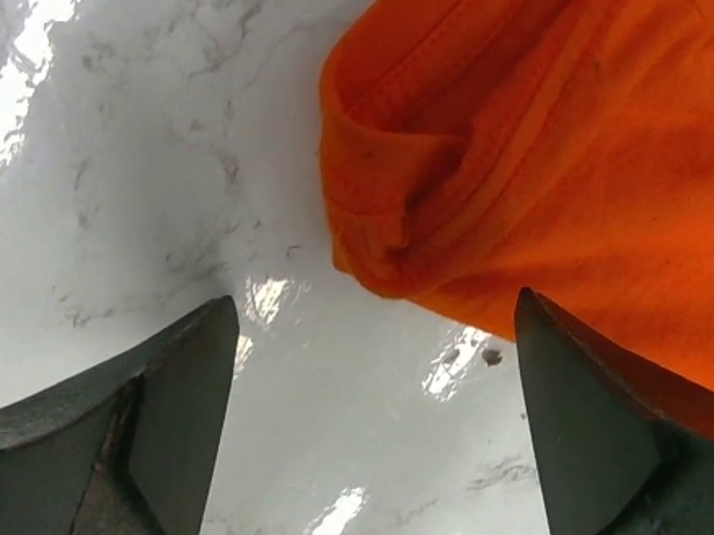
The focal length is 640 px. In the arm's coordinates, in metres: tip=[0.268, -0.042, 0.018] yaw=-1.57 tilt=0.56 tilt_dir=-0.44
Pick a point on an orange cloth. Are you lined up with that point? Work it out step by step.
Orange cloth: at (633, 128)
Going straight down, the gripper lands at: (361, 292)
Gap right in the picture ~ 0.065 m
Gap up in the picture ~ 0.039 m
Picture right, in the arm's axes = (cos(yaw), sin(yaw)) = (cos(-1.57), sin(-1.57)) = (0.001, -1.000)
Picture up, in the arm's axes = (-sin(yaw), cos(yaw)) = (1.000, 0.001)
Move = gap right * picture right + gap up * picture up = 0.065 * (0.001, -1.000) + 0.039 * (1.000, 0.001) = (0.039, -0.065) m
New position = tip + move = (0.268, -0.042) + (0.039, -0.065) = (0.307, -0.107) m
Distance to move = sqrt(0.039**2 + (-0.065)**2) = 0.076 m
Lined up (within 0.02 m)? 0.076 >= 0.02, so no
